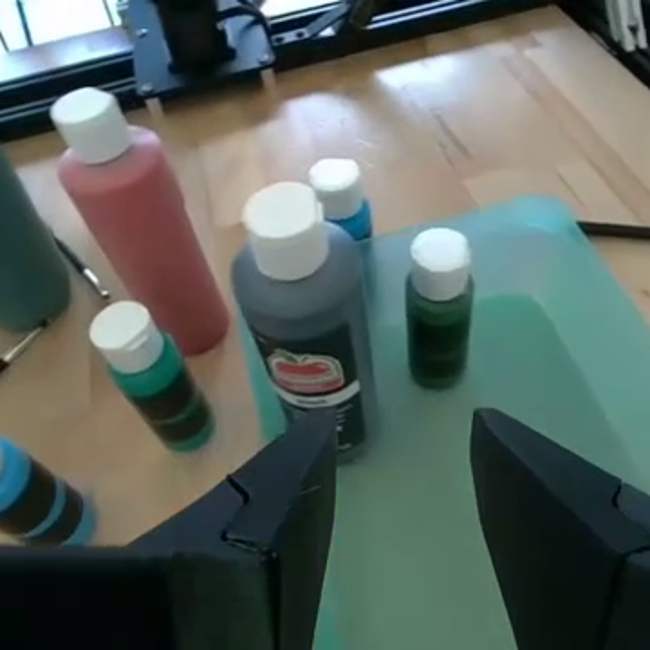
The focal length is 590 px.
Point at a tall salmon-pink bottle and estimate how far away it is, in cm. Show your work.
Position in the image: (136, 217)
Endpoints: (98, 242), (183, 199)
Size in pixels = sqrt((183 - 98)^2 + (242 - 199)^2) = 95 px
Real size ≈ 4.7 cm
Distance = focal length * real size / size in pixels = 590 * 4.7 / 95 = 29.2 cm
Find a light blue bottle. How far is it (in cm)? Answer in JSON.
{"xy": [2, 488], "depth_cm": 24.6}
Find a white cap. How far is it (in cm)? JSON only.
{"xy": [287, 235], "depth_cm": 19.1}
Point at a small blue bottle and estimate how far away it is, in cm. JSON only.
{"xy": [340, 195], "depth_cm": 30.2}
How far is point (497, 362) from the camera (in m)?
0.344
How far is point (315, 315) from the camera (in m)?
0.210
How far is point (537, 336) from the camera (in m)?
0.351
